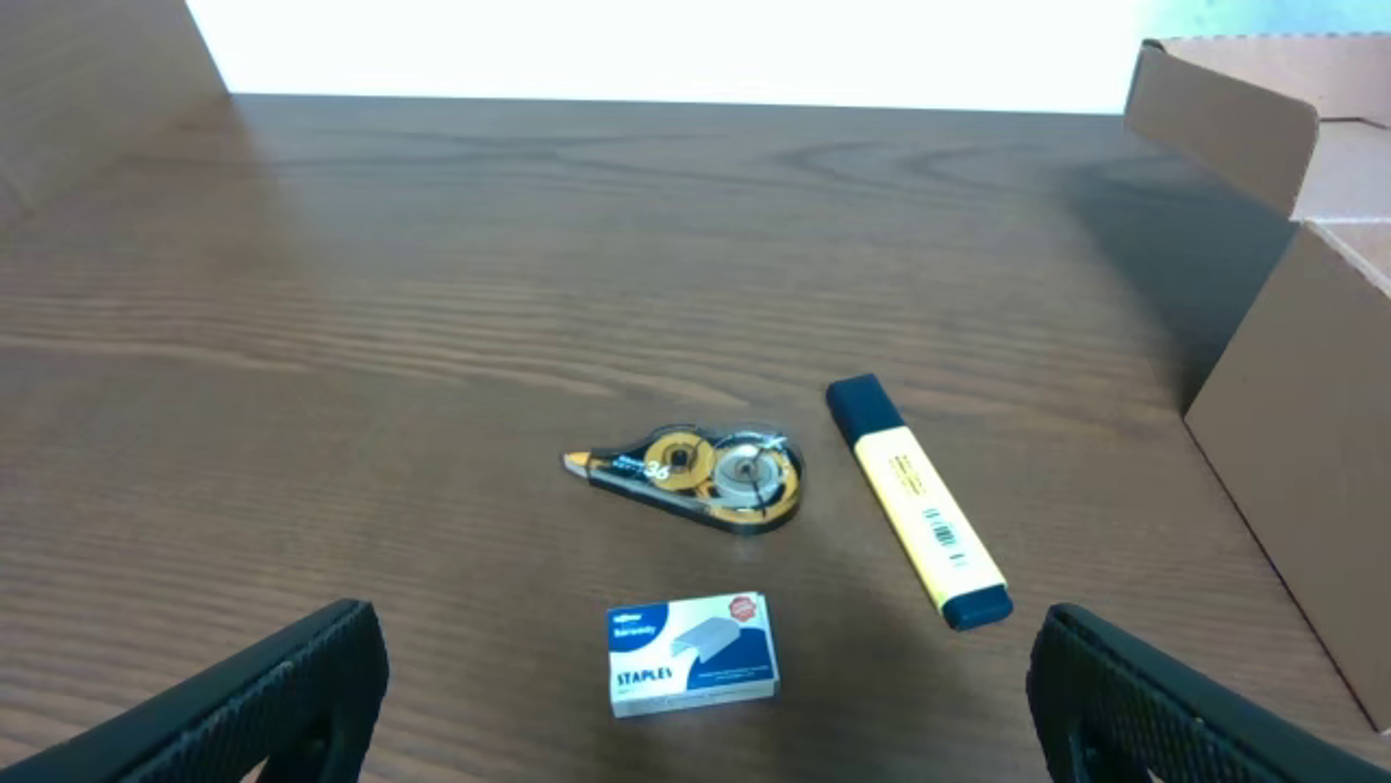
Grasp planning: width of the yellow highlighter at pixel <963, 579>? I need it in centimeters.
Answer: 2.4
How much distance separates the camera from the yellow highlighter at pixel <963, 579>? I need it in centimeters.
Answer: 23.9
